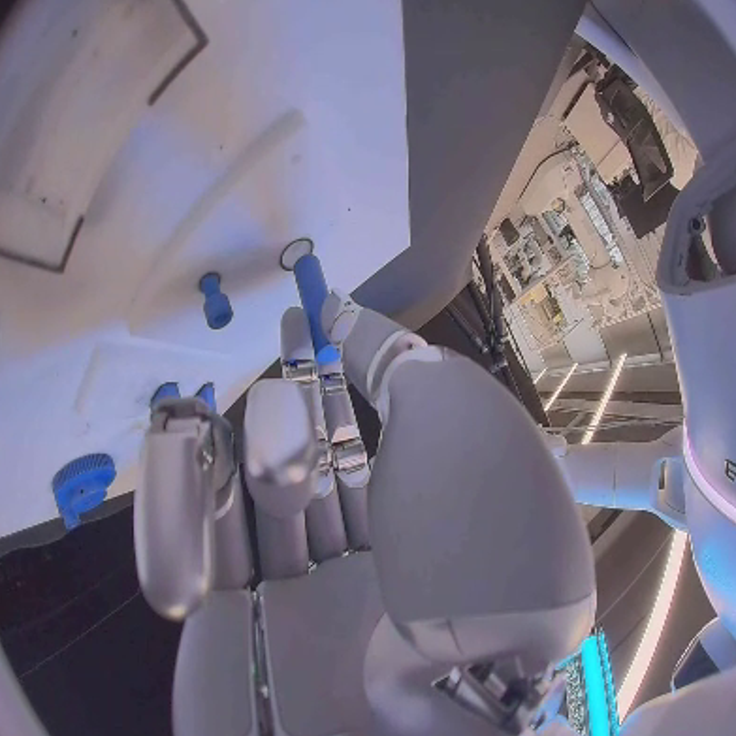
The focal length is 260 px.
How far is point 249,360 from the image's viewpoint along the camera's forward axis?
20.9cm

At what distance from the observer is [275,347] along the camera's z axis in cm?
22.9

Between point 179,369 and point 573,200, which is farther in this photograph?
point 573,200

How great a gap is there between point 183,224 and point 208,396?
4.88 inches

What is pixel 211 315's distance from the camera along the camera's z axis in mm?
108

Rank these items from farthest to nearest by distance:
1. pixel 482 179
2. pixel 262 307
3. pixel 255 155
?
1. pixel 482 179
2. pixel 262 307
3. pixel 255 155

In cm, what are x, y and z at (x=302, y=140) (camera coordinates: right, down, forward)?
(-3.0, -8.0, 9.4)

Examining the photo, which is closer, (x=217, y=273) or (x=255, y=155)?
(x=255, y=155)

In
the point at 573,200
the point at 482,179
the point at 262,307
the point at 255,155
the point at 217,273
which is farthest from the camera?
the point at 573,200

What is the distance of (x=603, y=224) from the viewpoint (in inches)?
69.72

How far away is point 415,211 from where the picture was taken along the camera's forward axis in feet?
0.645

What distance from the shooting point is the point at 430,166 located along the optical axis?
15.8cm

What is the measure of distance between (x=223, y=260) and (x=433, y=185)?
0.516 feet

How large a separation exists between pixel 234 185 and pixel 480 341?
66.6cm

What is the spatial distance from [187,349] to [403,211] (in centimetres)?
17.4

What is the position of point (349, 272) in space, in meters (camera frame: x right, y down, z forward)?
(-0.017, -0.066, 0.212)

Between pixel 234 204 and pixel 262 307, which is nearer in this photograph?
pixel 234 204

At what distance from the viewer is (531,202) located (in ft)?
6.640

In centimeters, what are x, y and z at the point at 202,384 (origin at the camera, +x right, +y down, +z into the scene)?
(-13.2, 0.8, 17.9)

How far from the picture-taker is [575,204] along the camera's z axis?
1.919m

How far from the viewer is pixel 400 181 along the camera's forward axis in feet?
0.510

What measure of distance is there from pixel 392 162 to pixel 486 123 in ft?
0.276
